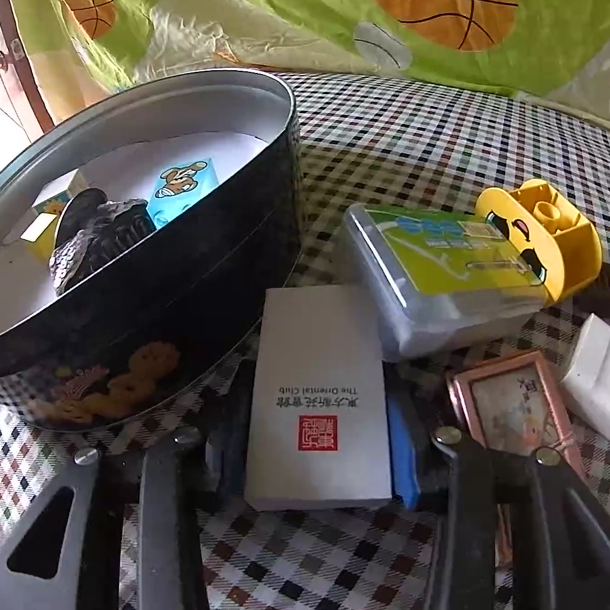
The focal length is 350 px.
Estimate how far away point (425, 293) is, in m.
0.096
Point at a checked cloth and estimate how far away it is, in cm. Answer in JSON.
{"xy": [377, 140], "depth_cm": 24.6}
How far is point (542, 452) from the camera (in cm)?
6.3
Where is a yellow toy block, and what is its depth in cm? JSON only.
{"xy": [555, 239], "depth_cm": 11.1}
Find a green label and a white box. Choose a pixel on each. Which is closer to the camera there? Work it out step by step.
Green label: at (445, 251), depth ≈ 11.4 cm
White box: at (317, 434), depth ≈ 8.9 cm
Compare the depths: 8.9 < 11.4
Answer: white box
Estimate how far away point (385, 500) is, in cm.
7.6
